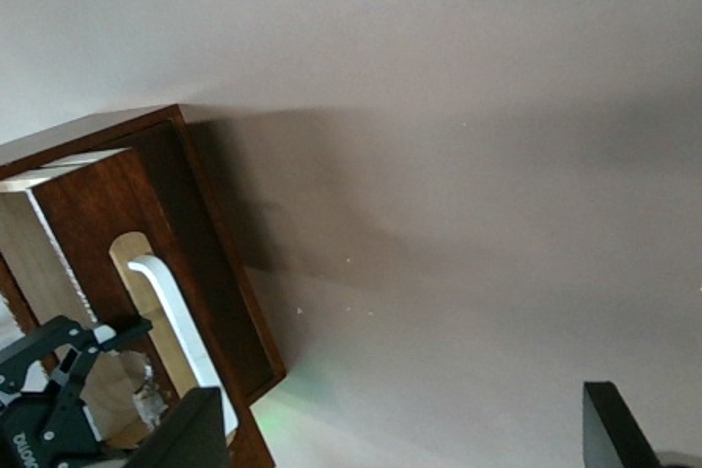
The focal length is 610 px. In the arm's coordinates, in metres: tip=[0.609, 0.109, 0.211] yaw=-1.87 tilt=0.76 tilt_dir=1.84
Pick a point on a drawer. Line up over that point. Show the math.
Drawer: pixel (88, 249)
Where the gripper would land: (680, 132)
Offset right in the image: about -0.392 m
Offset up in the image: about -0.153 m
Image right, in the arm's axes = (cos(yaw), sin(yaw)) = (cos(-1.87), sin(-1.87)) = (-0.295, -0.956)
Image up, in the arm's axes = (-sin(yaw), cos(yaw)) = (0.956, -0.295)
Move = offset right * image right + offset up * image up = -0.392 * (-0.295, -0.956) + (-0.153) * (0.956, -0.295) = (-0.031, 0.420) m
Goal = tip + move = (0.609, 0.109) + (-0.031, 0.420) = (0.578, 0.529) m
Distance to move = sqrt((-0.031)^2 + 0.420^2) = 0.421 m
Lined up before moving (within 0.02 m)? 0.421 >= 0.02, so no
